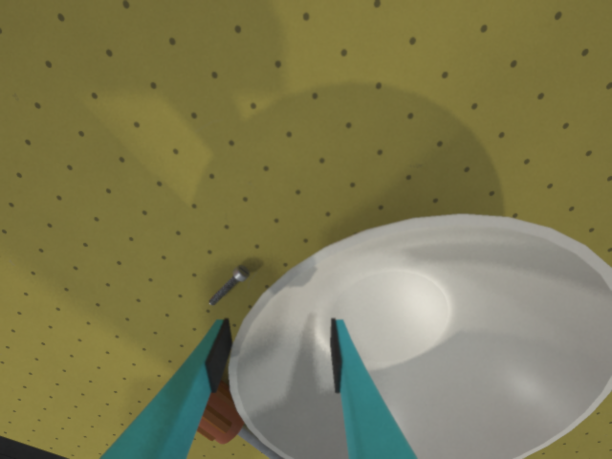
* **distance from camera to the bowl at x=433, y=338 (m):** 0.128
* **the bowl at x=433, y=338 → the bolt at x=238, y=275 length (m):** 0.108
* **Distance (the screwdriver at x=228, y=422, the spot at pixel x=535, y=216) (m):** 0.186
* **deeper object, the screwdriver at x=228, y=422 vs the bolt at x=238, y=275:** screwdriver
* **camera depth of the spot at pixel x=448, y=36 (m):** 0.080
